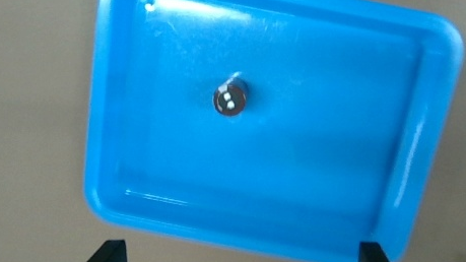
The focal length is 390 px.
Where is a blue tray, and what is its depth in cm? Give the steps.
Pixel: (317, 171)
Opposite edges: (91, 84), (435, 150)
Apparent size = sqrt((435 - 91)^2 + (150 - 84)^2) = 350 px
Real size ≈ 33.6 cm
Depth = focal length * real size / apparent size = 390 * 33.6 / 350 = 37.4 cm
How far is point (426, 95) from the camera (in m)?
0.38
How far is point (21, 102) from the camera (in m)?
0.41
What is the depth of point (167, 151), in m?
0.42
